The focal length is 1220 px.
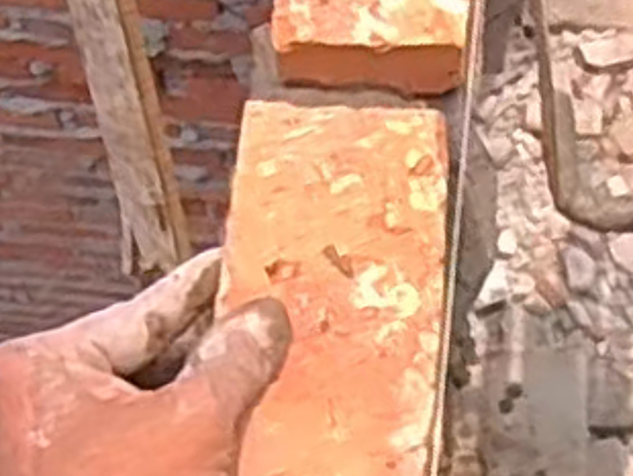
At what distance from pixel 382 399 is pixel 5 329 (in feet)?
8.562

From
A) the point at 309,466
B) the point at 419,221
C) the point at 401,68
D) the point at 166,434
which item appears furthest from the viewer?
the point at 401,68

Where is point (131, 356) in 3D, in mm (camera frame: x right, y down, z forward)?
(-60, 39, 402)

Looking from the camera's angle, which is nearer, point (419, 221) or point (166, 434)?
point (166, 434)

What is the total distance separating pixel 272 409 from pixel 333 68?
0.150 meters

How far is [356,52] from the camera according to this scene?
0.479 meters

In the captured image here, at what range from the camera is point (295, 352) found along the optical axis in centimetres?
41.3

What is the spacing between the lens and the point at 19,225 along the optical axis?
2444 mm

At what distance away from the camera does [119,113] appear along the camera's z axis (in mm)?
977

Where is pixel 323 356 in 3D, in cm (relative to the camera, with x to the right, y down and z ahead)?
(0.3, 4.0, 41.2)

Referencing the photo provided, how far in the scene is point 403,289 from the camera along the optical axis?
1.388 feet

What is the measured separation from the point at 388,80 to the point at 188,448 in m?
0.196

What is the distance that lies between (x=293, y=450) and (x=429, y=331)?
6.1 cm

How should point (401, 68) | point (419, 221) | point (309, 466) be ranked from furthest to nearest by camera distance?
point (401, 68)
point (419, 221)
point (309, 466)

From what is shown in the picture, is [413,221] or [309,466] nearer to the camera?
[309,466]

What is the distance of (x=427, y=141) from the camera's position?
0.451 m

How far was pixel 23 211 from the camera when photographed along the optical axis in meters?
2.371

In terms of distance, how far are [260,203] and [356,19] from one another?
0.287 ft

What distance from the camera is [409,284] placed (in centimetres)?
42.4

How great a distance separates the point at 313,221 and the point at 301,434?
0.080 meters

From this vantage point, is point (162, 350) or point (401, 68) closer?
point (162, 350)

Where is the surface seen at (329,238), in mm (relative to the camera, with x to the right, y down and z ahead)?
(5, 0, 434)

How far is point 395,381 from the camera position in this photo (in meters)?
0.408
